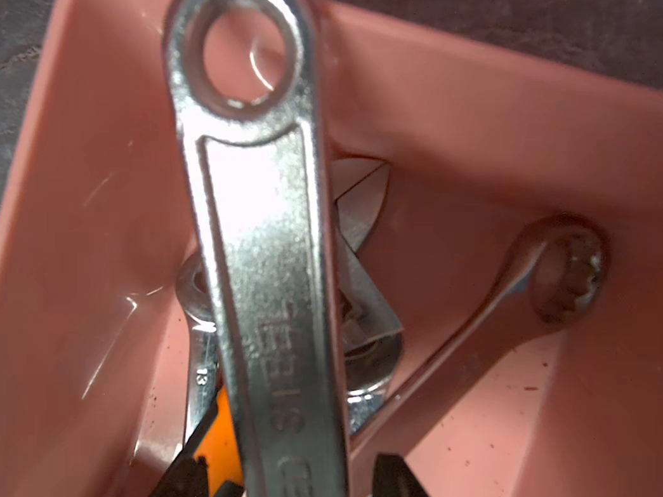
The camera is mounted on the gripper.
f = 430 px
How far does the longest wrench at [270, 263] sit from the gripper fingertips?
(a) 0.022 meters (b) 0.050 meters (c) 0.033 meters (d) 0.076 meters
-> (b)
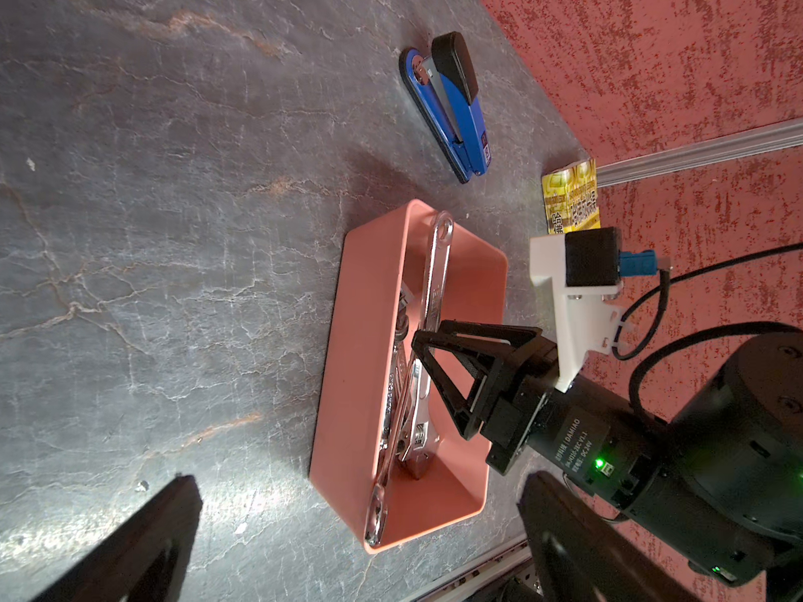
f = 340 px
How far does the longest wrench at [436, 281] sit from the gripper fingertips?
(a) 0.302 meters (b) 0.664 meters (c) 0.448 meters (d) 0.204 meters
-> (d)
